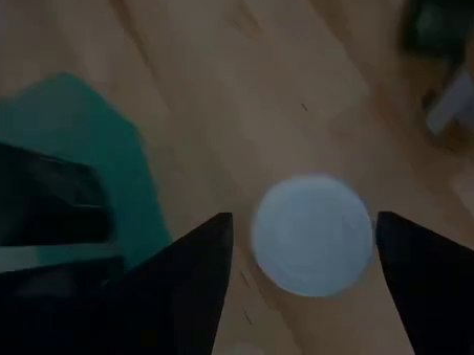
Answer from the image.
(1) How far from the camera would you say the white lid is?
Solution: 123 mm
